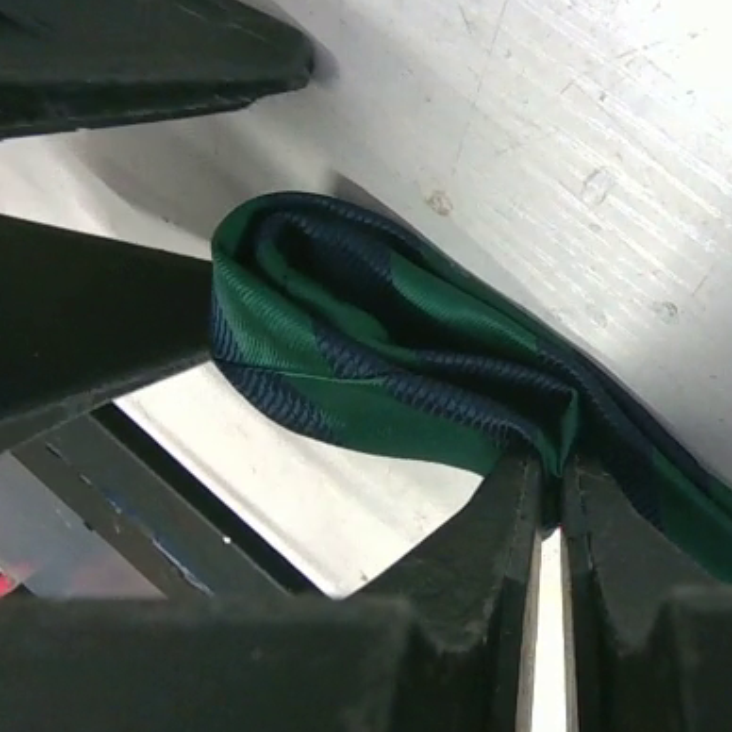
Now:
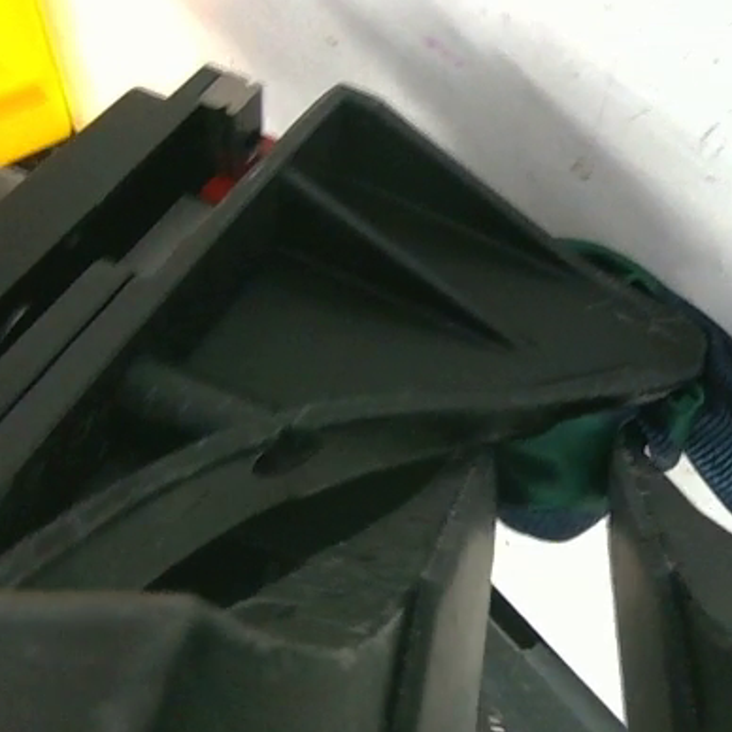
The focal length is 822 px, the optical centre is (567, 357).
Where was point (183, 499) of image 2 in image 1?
moved
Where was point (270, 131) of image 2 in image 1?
hidden
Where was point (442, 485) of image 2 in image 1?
on the gripper
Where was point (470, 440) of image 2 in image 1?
moved
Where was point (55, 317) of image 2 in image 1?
out of view
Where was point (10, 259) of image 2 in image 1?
out of view
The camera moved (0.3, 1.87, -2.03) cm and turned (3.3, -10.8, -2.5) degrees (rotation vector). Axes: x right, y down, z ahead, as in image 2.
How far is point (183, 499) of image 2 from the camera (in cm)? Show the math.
Match in image 1: it moved, so can't triangulate
Estimated depth ≈ 9.8 cm
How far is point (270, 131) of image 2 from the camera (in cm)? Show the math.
Match in image 1: hidden, so can't triangulate
Estimated depth ≈ 24.6 cm
